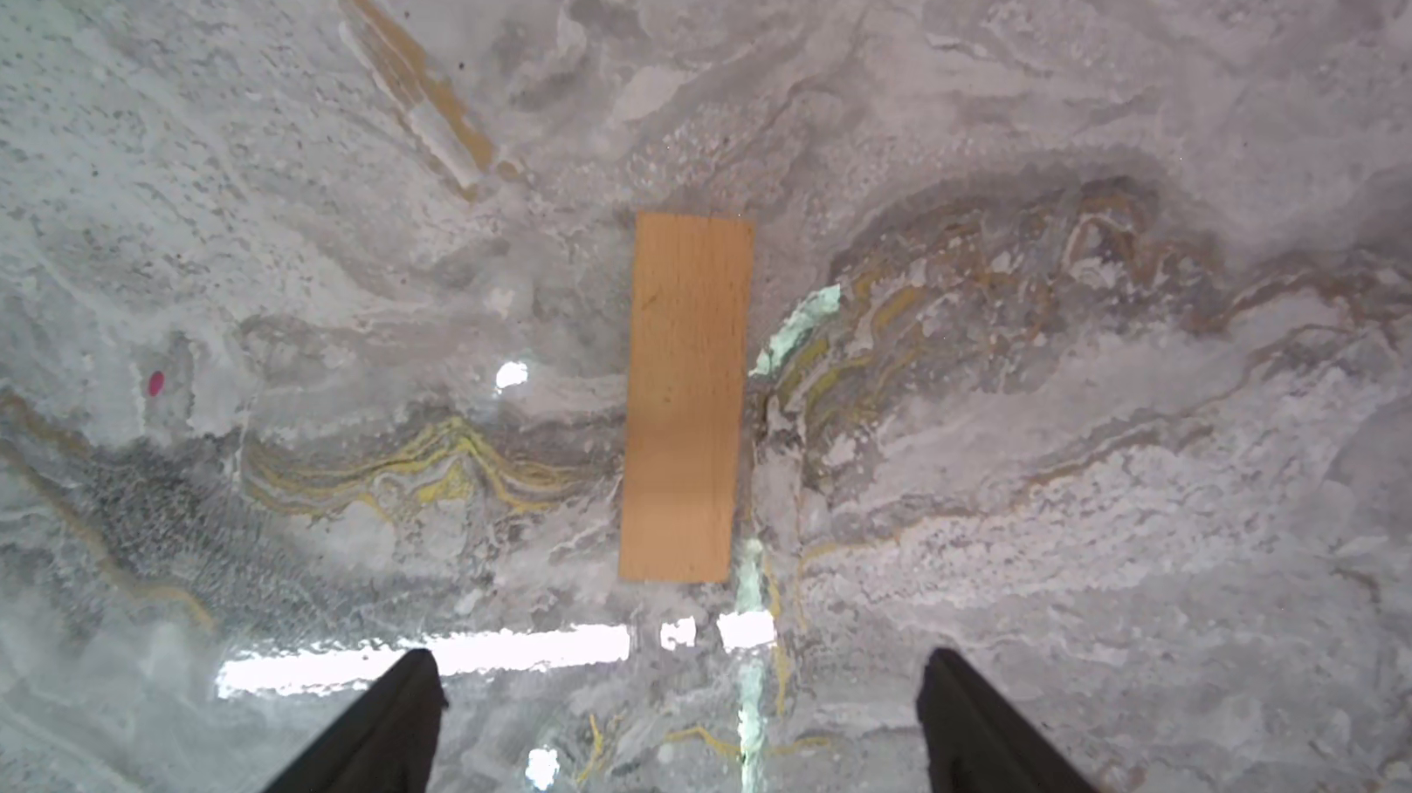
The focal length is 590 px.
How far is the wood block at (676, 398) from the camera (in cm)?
12.5
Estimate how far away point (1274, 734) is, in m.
0.164
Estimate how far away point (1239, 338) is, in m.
0.147
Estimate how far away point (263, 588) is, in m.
0.140
